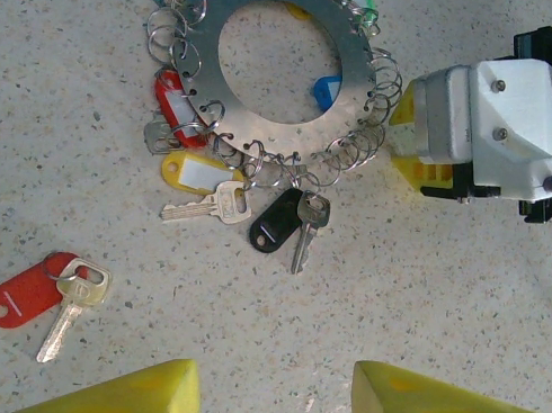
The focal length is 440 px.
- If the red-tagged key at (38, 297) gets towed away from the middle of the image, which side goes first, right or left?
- left
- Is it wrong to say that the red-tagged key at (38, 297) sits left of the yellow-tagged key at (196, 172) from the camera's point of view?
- no
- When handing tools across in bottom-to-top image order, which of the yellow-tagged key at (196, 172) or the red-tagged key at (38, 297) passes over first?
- the red-tagged key
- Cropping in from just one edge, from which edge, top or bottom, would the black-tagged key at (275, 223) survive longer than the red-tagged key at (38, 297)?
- bottom
